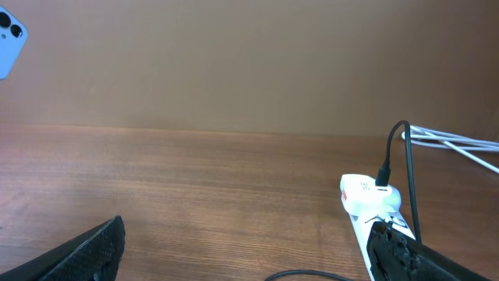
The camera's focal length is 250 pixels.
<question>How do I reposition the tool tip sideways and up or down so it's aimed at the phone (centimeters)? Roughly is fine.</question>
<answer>left by 22, up by 7</answer>
